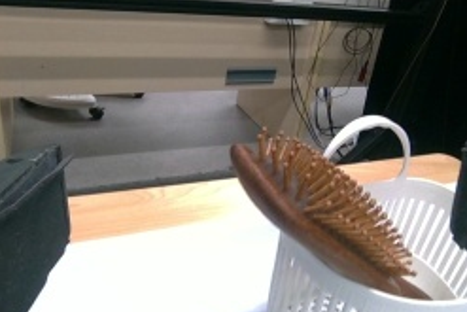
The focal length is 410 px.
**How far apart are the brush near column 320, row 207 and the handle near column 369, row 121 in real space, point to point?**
~11.7 cm

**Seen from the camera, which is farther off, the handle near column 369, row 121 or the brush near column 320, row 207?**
The handle is deeper.

